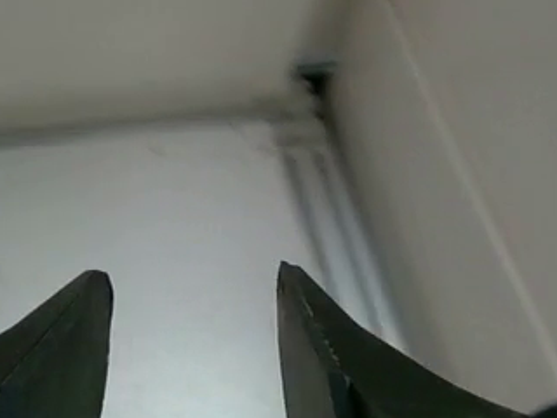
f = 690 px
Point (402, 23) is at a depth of 559 millimeters.
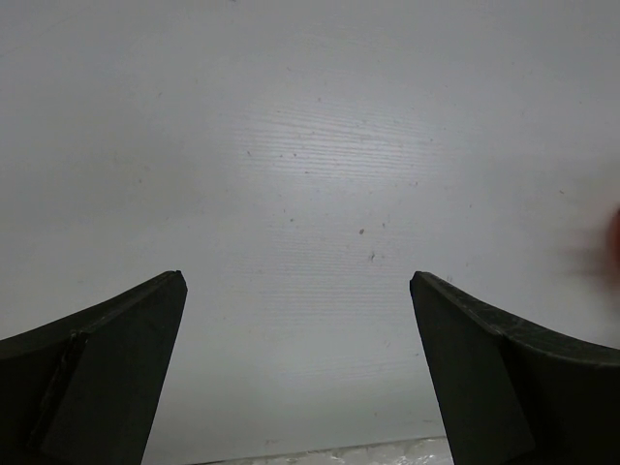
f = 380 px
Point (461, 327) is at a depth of 103 millimeters.
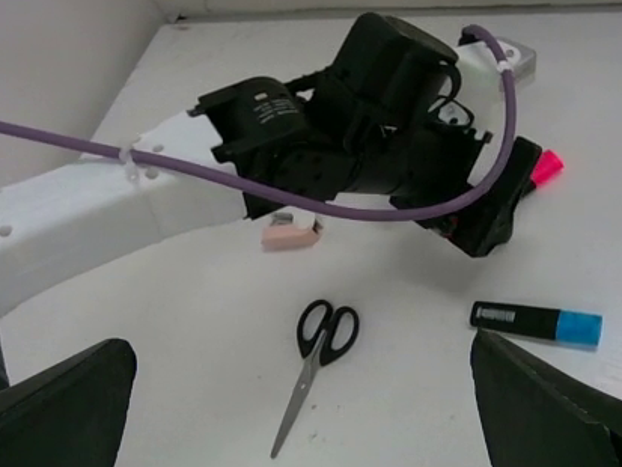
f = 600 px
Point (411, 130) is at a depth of 402 millimeters.
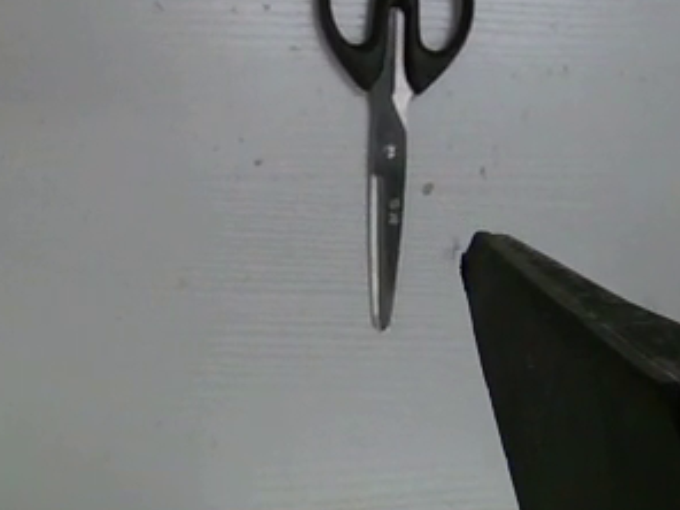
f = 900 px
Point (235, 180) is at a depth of 351 millimeters.
